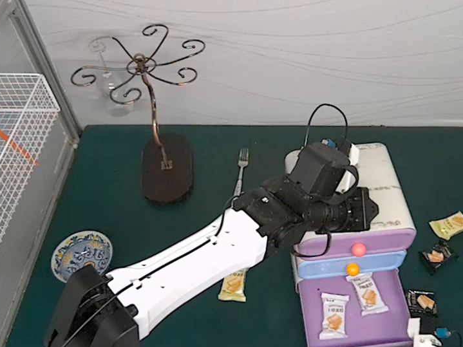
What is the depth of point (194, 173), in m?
1.138
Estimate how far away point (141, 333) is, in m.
0.436
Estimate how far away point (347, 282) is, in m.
0.941
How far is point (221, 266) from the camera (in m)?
0.539
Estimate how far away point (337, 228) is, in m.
0.699
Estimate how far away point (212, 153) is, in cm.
116.0
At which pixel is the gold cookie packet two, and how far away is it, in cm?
(447, 228), 103.1 cm
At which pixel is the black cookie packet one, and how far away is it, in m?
(431, 261), 0.984 m
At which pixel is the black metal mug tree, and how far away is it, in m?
(166, 165), 1.129 m
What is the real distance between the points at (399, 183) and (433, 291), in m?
0.253
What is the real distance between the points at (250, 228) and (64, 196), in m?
0.717
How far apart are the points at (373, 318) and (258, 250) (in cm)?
43.8
